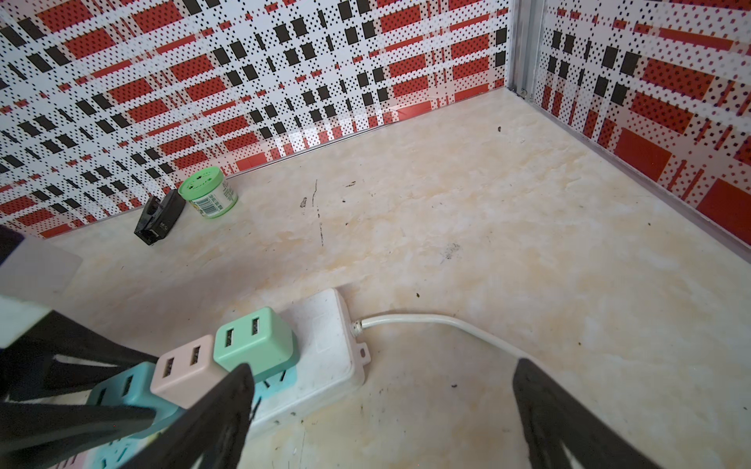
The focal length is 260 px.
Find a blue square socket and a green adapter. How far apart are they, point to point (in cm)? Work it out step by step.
Blue square socket: pixel (123, 389), depth ≈ 16.9 cm
Green adapter: pixel (256, 341), depth ≈ 17.1 cm
Difference across the image ≈ 9.0 cm
Depth difference = 17.1 - 16.9 = 0.2 cm
Distance = √(difference across the image² + depth difference²) = √(9.0² + 0.2²) = 9.0 cm
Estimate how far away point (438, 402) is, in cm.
18.8
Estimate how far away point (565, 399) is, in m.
0.075
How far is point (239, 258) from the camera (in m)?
0.348
